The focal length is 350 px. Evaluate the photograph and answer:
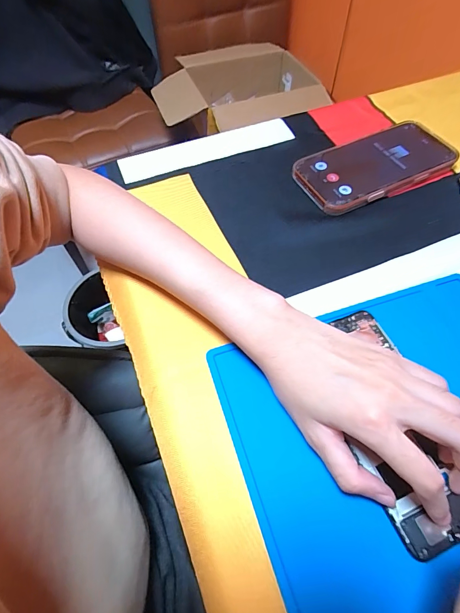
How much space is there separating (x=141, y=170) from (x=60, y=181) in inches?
6.07

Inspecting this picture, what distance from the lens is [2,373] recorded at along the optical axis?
0.252m

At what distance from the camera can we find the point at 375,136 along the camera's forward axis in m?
0.389

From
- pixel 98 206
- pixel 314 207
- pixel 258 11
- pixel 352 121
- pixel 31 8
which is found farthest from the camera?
pixel 258 11

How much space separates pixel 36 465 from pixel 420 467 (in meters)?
0.293

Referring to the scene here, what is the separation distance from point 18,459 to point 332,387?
257 millimetres

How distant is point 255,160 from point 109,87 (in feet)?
2.904

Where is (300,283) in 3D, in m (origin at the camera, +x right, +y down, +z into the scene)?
(0.060, -0.020, 0.300)

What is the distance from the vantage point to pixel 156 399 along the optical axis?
0.866ft

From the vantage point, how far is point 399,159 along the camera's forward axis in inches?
14.61

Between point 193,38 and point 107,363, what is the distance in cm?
100.0

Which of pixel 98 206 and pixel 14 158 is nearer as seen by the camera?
pixel 14 158

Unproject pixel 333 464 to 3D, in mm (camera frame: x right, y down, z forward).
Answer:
(61, 94, 208)

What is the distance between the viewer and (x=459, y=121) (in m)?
0.427

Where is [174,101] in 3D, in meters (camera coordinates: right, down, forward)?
(-0.133, -0.493, 0.843)

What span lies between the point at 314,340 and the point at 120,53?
3.929 ft

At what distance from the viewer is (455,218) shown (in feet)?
1.099

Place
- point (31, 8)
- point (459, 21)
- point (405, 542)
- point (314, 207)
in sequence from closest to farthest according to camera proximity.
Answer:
point (405, 542), point (314, 207), point (31, 8), point (459, 21)

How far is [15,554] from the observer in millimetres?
273

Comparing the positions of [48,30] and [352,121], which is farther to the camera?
[48,30]

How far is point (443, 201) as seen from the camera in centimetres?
35.1

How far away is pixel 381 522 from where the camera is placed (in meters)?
0.208

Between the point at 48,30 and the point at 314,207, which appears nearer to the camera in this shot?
the point at 314,207
